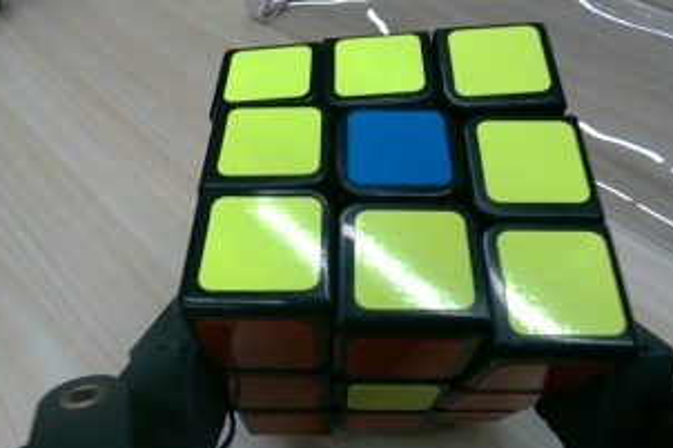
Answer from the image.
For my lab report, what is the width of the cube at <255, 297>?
1.8 cm
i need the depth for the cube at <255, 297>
5.9 cm
